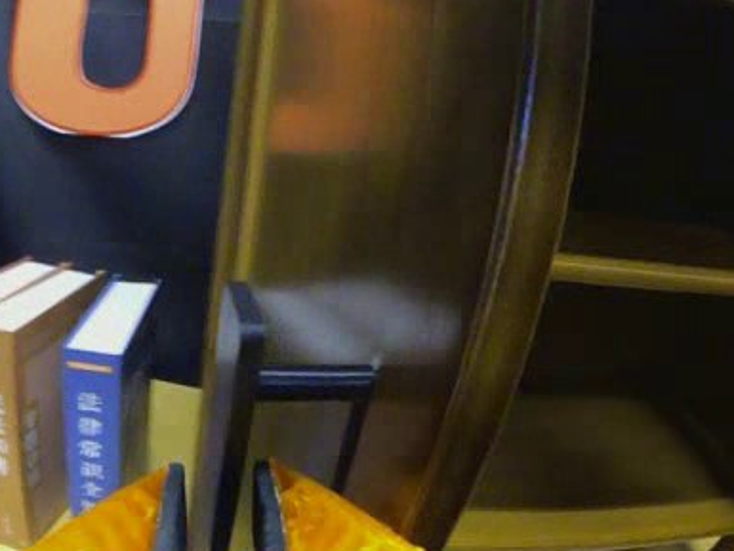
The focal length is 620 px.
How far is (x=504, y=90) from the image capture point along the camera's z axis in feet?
0.309

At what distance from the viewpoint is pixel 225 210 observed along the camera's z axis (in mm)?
372

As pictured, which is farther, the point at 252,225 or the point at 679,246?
the point at 679,246

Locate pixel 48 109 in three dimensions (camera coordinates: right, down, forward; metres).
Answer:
(-0.421, -0.248, 0.703)

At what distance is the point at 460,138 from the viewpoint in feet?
0.365

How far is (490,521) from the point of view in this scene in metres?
0.506

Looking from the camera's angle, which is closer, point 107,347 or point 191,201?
point 107,347

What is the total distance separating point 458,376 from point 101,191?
2.517 feet

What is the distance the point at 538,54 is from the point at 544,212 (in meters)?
0.029

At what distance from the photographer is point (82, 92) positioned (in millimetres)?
707

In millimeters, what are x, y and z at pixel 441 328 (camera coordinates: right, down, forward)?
(15, 12, 117)

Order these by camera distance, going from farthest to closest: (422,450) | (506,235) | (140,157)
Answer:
(140,157) → (422,450) → (506,235)

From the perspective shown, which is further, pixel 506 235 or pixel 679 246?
pixel 679 246

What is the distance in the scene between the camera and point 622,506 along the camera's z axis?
540mm

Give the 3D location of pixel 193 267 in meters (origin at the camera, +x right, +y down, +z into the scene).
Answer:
(-0.242, -0.010, 0.829)

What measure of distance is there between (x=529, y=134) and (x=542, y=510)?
0.540 metres

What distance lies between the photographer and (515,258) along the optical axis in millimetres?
101

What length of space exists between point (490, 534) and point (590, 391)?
1.197ft

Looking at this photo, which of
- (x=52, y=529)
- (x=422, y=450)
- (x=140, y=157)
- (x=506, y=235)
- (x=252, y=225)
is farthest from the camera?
(x=140, y=157)

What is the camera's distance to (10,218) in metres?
0.738

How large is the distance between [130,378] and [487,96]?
15.11 inches

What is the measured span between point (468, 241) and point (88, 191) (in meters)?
0.769

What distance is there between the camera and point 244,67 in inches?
13.27
